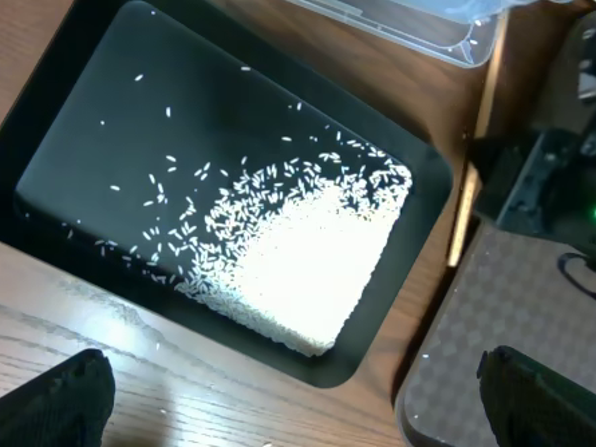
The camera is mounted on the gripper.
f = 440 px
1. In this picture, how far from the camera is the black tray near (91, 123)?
293 millimetres
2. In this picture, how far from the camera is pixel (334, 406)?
350 millimetres
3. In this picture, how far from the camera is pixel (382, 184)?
343 millimetres
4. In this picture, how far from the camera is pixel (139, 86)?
298 millimetres
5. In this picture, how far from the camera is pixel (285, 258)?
330 millimetres
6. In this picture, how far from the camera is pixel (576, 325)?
394 millimetres
